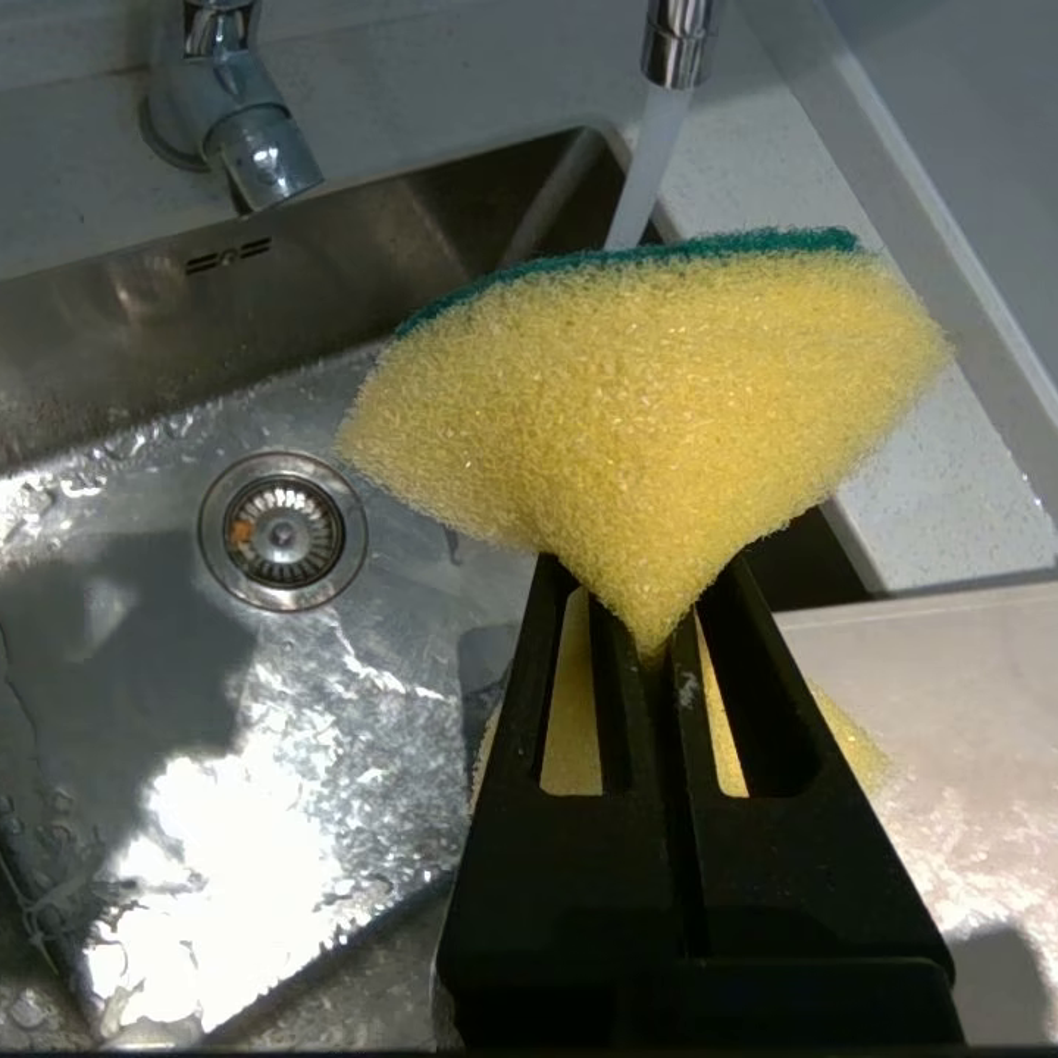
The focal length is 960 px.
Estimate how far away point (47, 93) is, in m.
0.453
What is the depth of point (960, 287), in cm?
58.0
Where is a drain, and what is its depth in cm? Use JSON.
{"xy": [282, 516], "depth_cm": 64.4}
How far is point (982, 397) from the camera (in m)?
0.595
